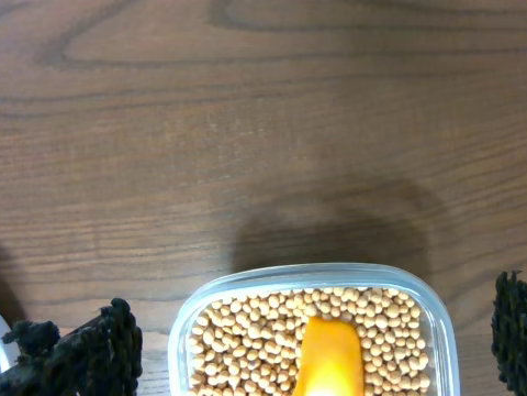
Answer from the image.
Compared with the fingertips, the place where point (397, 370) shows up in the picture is lower.
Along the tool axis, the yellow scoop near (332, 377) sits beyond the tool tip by 2 inches.
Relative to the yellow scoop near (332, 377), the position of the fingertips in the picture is higher.
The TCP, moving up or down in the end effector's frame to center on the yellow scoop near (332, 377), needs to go 4 inches down.
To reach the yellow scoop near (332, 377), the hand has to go right.
